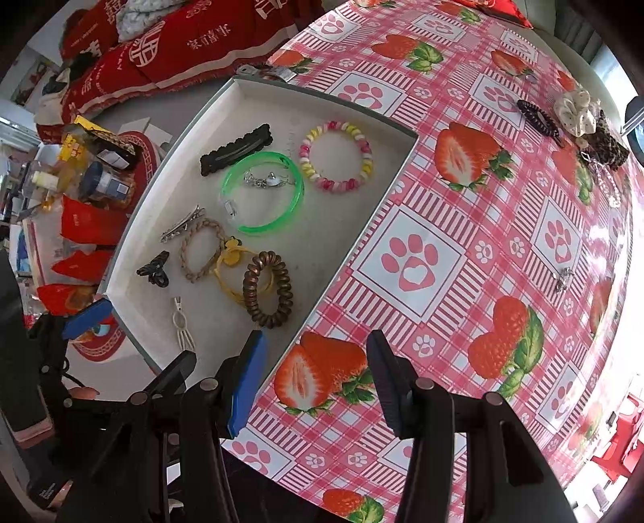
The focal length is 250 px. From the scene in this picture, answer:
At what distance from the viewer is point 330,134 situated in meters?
0.201

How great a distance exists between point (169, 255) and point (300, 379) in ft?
0.588

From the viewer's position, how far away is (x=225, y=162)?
0.706 ft

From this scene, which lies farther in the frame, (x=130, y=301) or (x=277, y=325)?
(x=130, y=301)

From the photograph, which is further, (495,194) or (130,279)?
(130,279)

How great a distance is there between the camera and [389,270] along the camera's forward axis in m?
0.191

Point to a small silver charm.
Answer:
[564, 278]

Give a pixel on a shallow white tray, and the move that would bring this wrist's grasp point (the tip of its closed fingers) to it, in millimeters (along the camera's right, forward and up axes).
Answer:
[258,91], offset (-62, 78, 233)

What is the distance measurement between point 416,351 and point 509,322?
0.094 m

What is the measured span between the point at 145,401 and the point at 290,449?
0.184m

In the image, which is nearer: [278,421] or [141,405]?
[141,405]

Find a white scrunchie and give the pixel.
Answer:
(576,113)

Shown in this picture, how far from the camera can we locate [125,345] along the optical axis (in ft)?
1.713

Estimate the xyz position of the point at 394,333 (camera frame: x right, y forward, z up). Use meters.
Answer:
(0.063, 0.187, -0.047)

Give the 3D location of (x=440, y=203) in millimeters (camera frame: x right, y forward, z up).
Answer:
(107, 186, 61)

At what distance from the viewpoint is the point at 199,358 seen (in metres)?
0.213

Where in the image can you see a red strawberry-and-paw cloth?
(463, 225)

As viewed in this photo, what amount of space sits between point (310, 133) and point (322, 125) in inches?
0.53

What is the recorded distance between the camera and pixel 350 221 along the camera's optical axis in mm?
194

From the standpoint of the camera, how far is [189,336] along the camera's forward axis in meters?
0.215

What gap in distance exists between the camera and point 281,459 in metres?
0.197
